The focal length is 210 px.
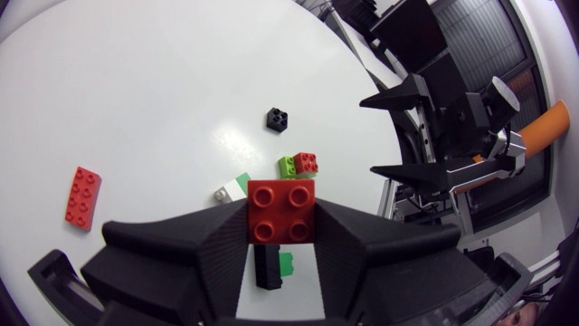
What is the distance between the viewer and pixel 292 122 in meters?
0.393

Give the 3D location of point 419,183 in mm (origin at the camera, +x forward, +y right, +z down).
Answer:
(179, 147, 38)

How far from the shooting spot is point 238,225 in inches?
3.05

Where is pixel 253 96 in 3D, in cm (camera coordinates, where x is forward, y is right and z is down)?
(36.1, -4.7, -9.2)

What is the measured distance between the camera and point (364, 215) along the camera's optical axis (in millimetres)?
67

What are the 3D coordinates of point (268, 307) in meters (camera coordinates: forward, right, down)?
(0.219, -0.016, 0.218)

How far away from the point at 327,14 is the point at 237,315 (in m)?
1.508

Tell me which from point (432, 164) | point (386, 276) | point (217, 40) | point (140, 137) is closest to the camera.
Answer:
point (386, 276)

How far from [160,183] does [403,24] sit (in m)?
1.383

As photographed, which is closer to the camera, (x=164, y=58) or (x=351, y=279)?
(x=351, y=279)

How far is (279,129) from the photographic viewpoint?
0.353 metres

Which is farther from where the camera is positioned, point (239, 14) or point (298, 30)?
point (298, 30)

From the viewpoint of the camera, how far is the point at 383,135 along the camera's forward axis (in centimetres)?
64.6

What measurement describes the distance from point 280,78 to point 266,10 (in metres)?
0.309

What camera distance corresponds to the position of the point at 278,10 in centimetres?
59.6

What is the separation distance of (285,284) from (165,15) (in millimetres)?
532

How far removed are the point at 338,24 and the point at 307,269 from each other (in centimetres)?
125.5

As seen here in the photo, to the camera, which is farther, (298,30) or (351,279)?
(298,30)

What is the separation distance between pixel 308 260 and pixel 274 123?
0.757ft

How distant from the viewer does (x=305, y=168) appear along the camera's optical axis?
0.309 m

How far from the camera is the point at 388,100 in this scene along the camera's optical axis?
20.6 cm

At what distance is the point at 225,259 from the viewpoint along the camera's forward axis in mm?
60

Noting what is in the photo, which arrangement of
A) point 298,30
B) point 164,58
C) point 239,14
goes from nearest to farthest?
point 164,58 < point 239,14 < point 298,30
